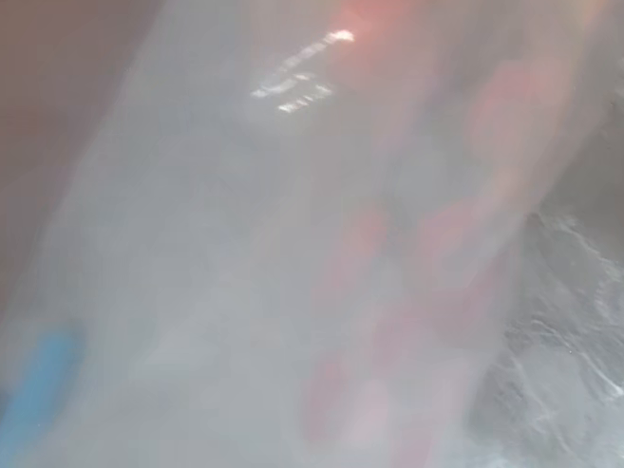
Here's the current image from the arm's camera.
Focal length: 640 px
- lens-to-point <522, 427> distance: 12 inches
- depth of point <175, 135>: 20 inches
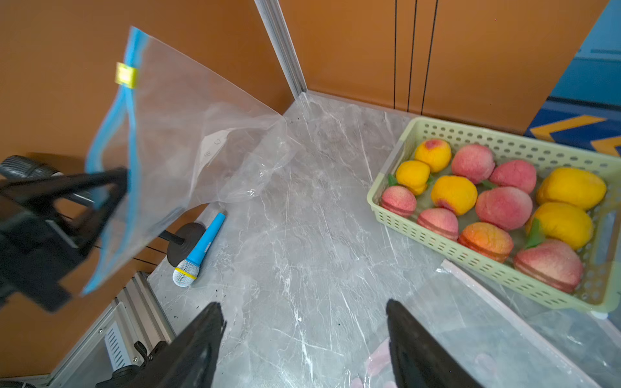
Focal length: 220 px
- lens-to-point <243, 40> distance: 23 inches
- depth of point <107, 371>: 19 inches
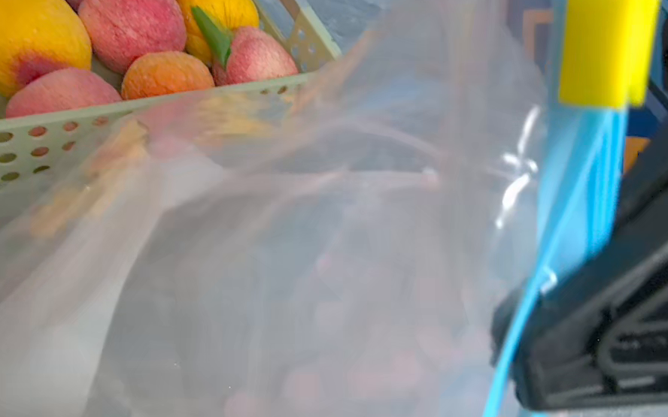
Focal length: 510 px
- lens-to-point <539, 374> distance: 3 inches
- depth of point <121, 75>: 16 inches
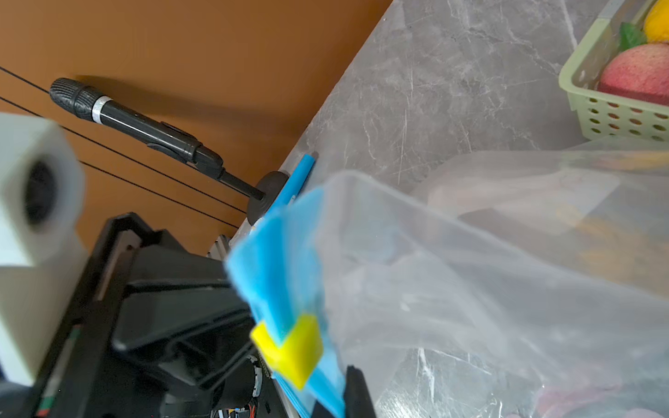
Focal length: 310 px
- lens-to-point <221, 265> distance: 6 inches
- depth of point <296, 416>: 16 inches
